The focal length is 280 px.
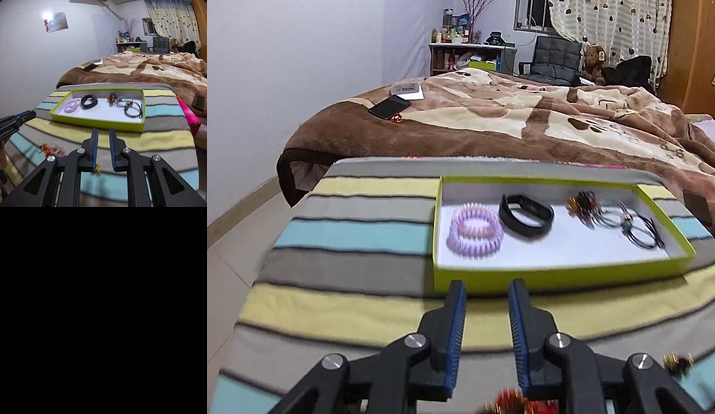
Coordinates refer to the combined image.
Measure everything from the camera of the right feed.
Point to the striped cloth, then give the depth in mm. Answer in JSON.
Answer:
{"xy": [346, 302], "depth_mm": 210}

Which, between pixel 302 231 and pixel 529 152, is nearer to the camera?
pixel 302 231

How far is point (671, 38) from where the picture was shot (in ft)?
5.059

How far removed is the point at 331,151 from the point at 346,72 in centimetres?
119.9

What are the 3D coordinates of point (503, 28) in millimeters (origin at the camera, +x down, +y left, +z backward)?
(-1808, -392, -2347)

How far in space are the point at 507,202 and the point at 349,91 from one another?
1.719 metres

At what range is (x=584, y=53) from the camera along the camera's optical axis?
6.709ft

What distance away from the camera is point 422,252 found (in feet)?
0.874

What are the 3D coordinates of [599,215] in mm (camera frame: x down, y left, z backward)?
(10, -177, -319)

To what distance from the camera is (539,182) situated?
33.8 cm

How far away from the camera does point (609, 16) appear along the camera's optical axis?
1.832m

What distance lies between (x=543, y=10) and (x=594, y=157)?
2.359 metres

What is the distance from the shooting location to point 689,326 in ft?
0.580

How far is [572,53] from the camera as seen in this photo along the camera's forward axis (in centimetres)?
209.0

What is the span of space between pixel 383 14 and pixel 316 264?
2060 mm

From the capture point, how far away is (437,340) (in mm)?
78

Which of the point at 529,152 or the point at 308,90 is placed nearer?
the point at 529,152

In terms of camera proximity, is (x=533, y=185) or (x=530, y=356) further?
(x=533, y=185)
